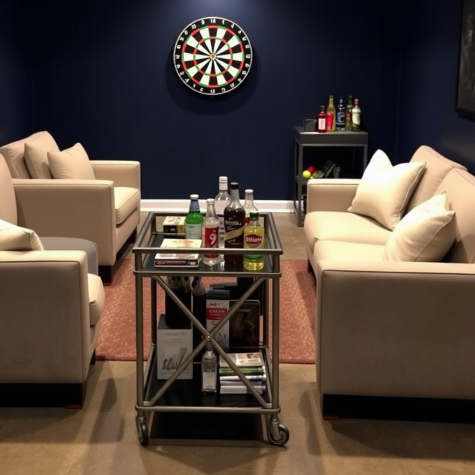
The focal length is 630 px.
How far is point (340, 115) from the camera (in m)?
5.773
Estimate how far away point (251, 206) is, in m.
2.613
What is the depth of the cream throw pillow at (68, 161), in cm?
459.0
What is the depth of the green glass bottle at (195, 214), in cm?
264.6
